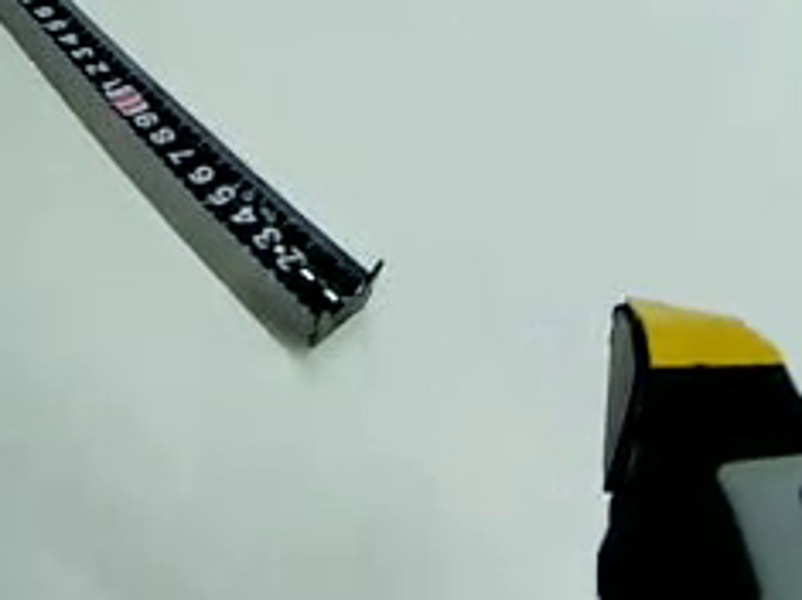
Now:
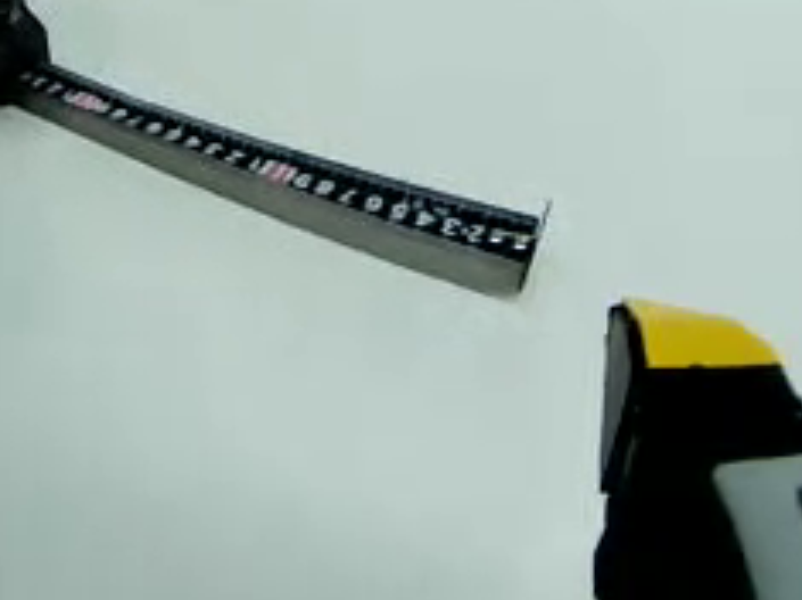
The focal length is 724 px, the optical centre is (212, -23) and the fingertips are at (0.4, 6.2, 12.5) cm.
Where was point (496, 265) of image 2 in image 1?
[291, 306]
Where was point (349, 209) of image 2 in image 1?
[171, 171]
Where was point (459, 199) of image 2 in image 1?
[293, 211]
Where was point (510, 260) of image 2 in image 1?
[307, 309]
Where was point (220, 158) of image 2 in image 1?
[82, 65]
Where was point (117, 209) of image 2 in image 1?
out of view
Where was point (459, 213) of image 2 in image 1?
[285, 226]
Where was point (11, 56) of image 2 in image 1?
out of view
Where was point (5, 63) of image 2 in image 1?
out of view
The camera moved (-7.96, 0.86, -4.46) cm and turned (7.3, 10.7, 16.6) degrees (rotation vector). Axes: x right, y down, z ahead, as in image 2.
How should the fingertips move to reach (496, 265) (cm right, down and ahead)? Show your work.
Match in image 1: (291, 306)
Lens distortion: too large to triangulate
Depth by eye ≈ 21.5 cm
Right of the camera ≈ 9.5 cm
Down from the camera ≈ 9.6 cm
From the fingertips = (right, down, depth) - fingertips = (9.5, 9.6, 21.5) - (0.4, 6.2, 12.5) = (9.1, 3.4, 9.0) cm
Between the fingers? no
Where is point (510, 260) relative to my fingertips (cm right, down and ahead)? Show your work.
Match in image 1: (307, 309)
Lens distortion: too large to triangulate
Depth by eye ≈ 21.2 cm
Right of the camera ≈ 9.9 cm
Down from the camera ≈ 9.4 cm
From the fingertips = (right, down, depth) - fingertips = (9.9, 9.4, 21.2) - (0.4, 6.2, 12.5) = (9.5, 3.2, 8.7) cm
Between the fingers? no
